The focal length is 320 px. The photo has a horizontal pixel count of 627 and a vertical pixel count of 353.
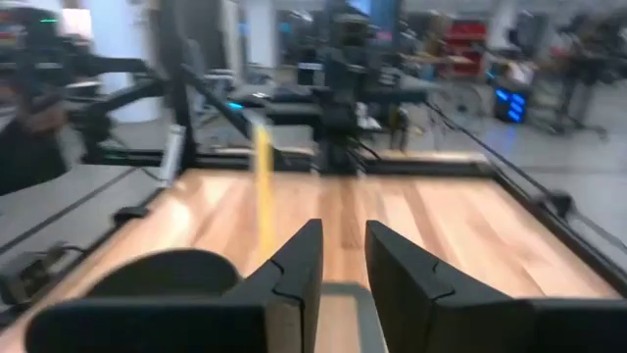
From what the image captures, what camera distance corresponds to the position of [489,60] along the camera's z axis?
438.8 cm

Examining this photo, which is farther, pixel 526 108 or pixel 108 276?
pixel 526 108

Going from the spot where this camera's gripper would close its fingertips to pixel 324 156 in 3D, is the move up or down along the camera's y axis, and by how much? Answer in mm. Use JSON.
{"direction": "up", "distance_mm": 69}

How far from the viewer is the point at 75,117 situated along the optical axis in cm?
76.3

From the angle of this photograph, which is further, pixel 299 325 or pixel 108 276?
pixel 108 276

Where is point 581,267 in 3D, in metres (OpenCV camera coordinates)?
(0.380, 0.128, 0.447)

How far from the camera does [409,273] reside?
69mm

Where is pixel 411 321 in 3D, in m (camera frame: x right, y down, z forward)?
(0.021, 0.031, 0.068)

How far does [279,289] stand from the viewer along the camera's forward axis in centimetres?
6.1

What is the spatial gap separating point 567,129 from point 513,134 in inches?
32.64

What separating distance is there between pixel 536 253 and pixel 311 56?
1.567ft

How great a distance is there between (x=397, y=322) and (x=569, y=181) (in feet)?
11.162

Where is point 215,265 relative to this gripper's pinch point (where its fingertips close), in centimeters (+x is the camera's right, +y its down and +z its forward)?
(-12.4, 8.1, 25.1)

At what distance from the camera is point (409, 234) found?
1.731 ft

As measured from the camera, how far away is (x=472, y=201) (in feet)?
2.078

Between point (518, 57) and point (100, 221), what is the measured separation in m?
5.077

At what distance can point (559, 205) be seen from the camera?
1.923 ft

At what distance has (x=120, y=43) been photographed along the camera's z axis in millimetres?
3645

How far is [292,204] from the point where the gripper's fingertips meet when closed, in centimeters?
52.0

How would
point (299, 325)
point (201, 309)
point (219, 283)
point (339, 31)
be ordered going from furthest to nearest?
1. point (339, 31)
2. point (219, 283)
3. point (299, 325)
4. point (201, 309)

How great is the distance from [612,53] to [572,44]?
0.420 metres

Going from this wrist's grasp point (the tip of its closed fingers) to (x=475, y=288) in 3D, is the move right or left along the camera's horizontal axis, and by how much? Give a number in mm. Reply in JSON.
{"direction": "right", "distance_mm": 21}

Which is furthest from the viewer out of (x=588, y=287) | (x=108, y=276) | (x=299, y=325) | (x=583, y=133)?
(x=583, y=133)

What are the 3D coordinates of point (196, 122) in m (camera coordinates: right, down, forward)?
(-0.286, -0.134, 0.766)

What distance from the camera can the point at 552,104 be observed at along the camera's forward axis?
422.1 centimetres
